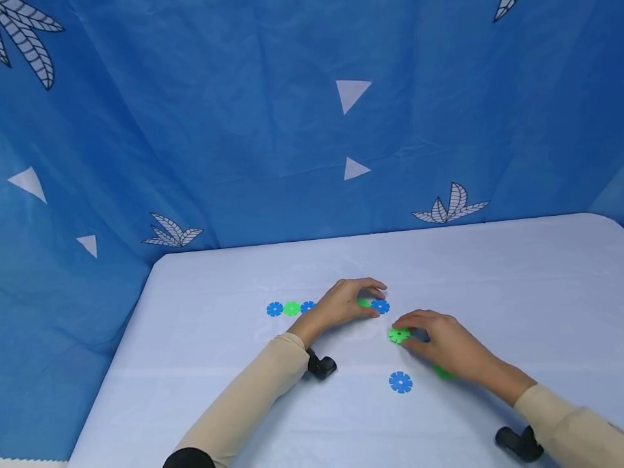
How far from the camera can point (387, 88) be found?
1.452ft

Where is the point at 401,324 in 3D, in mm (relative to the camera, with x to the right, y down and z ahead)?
(143, 162, 494)

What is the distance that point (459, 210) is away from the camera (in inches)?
25.70

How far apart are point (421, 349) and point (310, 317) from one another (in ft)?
0.551

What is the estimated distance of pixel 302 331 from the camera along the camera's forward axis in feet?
1.474

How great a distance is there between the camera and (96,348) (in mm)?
497

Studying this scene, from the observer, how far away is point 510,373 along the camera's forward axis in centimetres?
37.6

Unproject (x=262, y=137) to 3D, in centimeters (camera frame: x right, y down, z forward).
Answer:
(-8.1, -17.2, 47.7)

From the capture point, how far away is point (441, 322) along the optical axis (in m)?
0.431

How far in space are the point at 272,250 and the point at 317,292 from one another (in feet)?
0.557

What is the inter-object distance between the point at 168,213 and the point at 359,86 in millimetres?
458

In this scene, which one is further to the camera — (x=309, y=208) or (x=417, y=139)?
(x=309, y=208)

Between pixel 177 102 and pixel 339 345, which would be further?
pixel 339 345

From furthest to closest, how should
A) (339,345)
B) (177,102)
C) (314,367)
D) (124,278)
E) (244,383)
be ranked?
(124,278) → (339,345) → (314,367) → (177,102) → (244,383)

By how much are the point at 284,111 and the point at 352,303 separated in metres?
0.353

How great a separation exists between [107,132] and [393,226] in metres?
0.588

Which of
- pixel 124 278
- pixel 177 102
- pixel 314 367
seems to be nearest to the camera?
pixel 177 102

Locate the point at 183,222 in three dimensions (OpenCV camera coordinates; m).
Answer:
(-0.284, -0.028, 0.640)

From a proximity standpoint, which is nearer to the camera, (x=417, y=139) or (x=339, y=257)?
(x=417, y=139)

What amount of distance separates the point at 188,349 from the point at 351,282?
12.75 inches

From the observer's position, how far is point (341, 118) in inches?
18.39

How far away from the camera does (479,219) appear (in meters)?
0.678

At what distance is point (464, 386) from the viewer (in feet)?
1.502
